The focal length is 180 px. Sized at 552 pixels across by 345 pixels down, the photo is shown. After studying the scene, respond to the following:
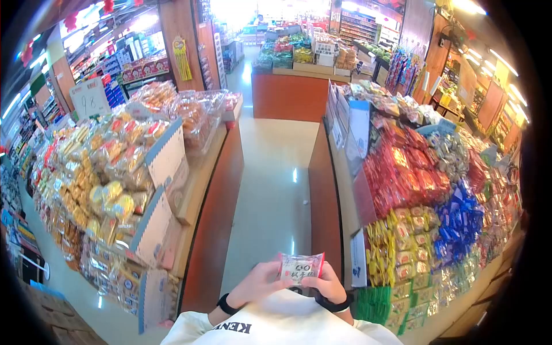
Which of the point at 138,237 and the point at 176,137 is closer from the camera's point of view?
the point at 138,237

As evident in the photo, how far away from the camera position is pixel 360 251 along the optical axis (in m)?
0.555

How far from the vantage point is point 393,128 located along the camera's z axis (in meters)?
0.498

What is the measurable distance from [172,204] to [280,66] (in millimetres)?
1971

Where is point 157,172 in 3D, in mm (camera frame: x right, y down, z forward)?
(-338, 11, 487)

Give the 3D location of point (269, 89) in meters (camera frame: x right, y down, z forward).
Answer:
(0.069, -1.058, 2.181)

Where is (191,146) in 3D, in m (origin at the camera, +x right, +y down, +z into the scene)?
(-0.310, -0.094, 0.713)

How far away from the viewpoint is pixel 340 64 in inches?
72.43

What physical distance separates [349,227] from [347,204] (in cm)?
11.6

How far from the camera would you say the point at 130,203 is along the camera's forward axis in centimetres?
41.3

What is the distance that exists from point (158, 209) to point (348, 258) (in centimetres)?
80.0

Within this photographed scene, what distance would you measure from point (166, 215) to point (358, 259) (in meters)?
0.766

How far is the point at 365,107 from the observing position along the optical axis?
612 millimetres

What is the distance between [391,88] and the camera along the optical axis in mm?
2593

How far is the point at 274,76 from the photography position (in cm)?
209.0

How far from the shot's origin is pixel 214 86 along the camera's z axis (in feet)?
8.519

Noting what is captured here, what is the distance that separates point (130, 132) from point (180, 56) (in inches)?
85.72

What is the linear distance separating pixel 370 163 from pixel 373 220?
0.225 metres

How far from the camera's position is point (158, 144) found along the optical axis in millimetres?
461
